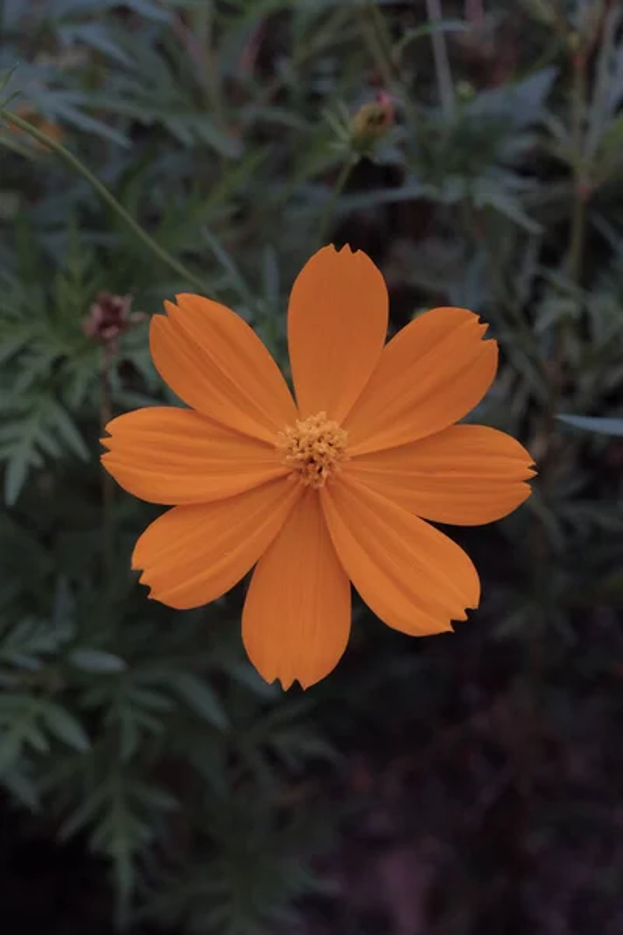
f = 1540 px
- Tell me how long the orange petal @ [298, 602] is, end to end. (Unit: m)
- I'd say 0.029 m.
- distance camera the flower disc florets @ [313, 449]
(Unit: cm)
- I'd estimate 22.8 cm.
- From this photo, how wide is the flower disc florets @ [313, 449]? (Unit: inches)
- I'd estimate 0.4 in.
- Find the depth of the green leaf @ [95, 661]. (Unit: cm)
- 25.2 cm, roughly.
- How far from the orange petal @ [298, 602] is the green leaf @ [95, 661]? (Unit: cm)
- Around 4.7 cm.
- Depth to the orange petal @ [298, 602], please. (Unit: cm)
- Roughly 22.2 cm.
